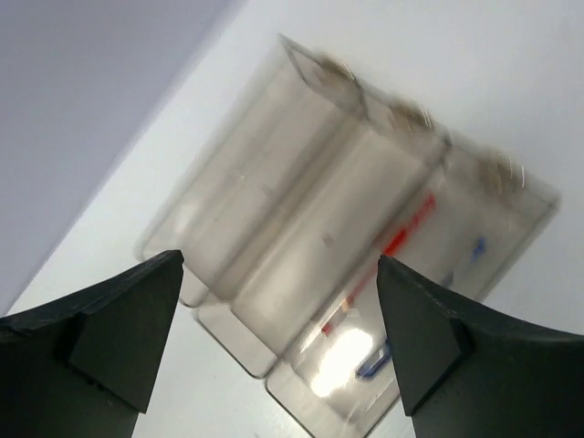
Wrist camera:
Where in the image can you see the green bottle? Not in frame
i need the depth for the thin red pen Approximately 12.5 in
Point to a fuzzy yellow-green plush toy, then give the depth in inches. Not visible
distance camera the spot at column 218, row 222 Approximately 14.6 in
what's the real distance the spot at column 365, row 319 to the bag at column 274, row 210 Not in view
